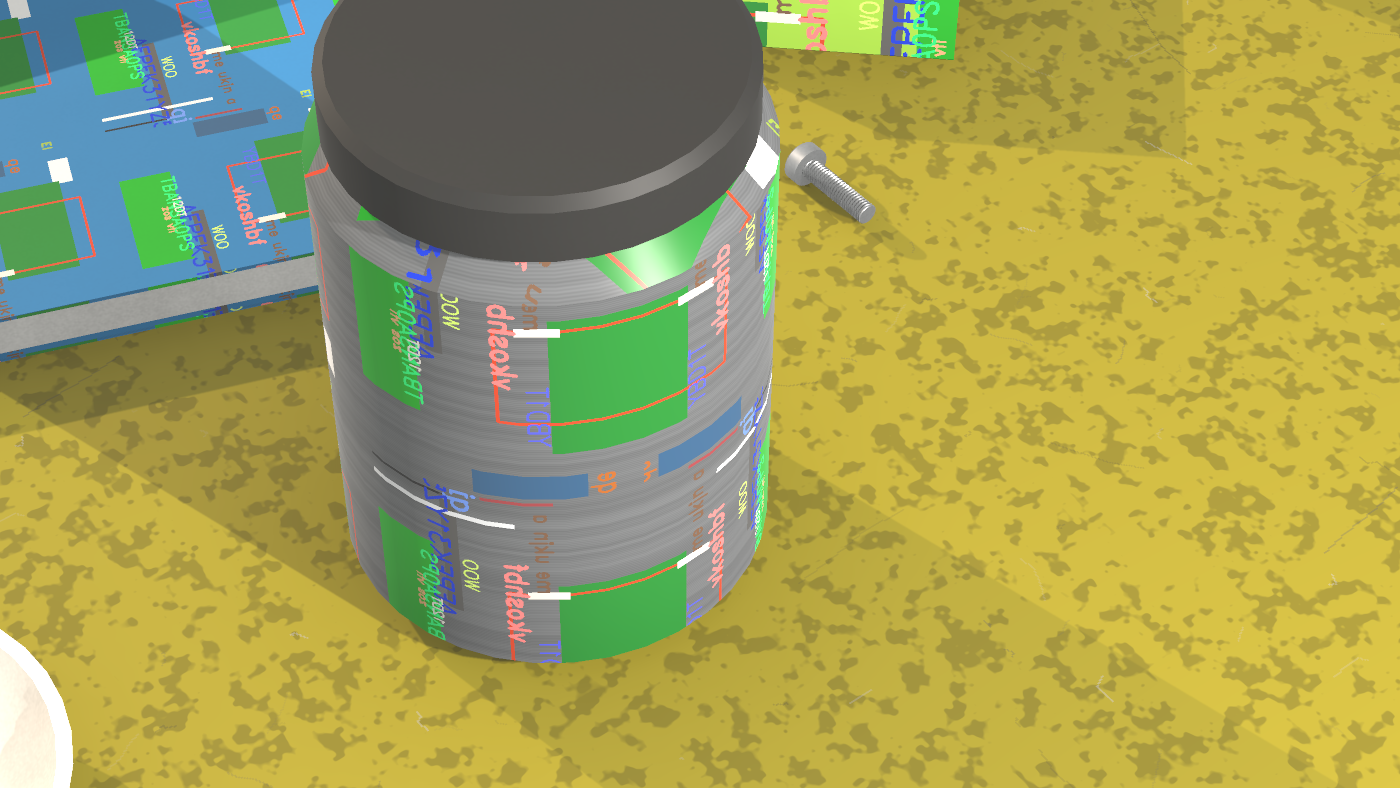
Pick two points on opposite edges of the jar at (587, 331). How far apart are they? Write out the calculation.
Physical size ≈ 8.1 cm
Edge pixels: (324, 331), (773, 331)
Size in the image = 773 - 324 = 449 px
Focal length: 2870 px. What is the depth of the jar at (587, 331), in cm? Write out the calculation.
Depth = focal length * physical size / size in the image = 2870 * 8.1 / 449 = 51.8 cm
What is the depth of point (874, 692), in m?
0.552
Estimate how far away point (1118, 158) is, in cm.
65.6
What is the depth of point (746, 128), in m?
0.485
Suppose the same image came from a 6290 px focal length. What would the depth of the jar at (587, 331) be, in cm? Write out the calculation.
Depth = focal length * physical size / size in the image = 6290 * 8.1 / 449 = 113.5 cm
